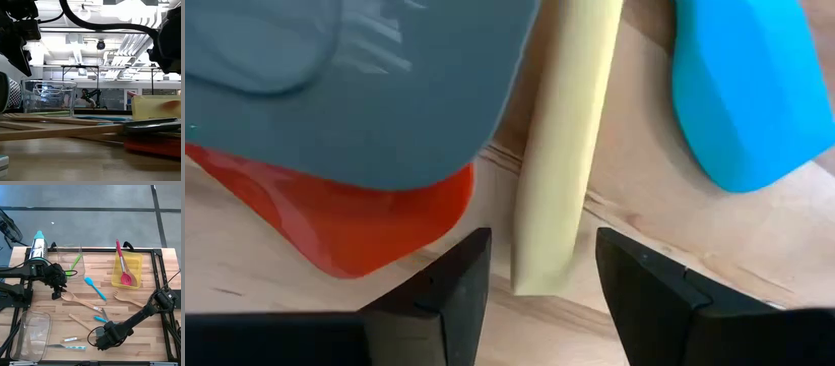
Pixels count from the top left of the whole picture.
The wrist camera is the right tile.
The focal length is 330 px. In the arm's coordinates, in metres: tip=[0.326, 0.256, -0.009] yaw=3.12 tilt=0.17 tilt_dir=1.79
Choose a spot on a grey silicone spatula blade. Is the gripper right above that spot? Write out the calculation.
Grey silicone spatula blade: at (359, 81)
Going straight down, the gripper lands at: (546, 239)
Gap right in the image: about -0.039 m
Gap up in the image: about 0.057 m
Image right, in the arm's axes = (cos(yaw), sin(yaw)) = (cos(3.12), sin(3.12)) = (-1.000, 0.022)
Image up, in the arm's axes = (-sin(yaw), cos(yaw)) = (-0.022, -1.000)
Move = gap right * image right + gap up * image up = -0.039 * (-1.000, 0.022) + 0.057 * (-0.022, -1.000) = (0.038, -0.058) m
Target = tip + move = (0.326, 0.256) + (0.038, -0.058) = (0.364, 0.198) m
Distance to move = sqrt(0.038^2 + (-0.058)^2) = 0.069 m
Lined up (within 0.02 m)? 0.069 >= 0.02, so no
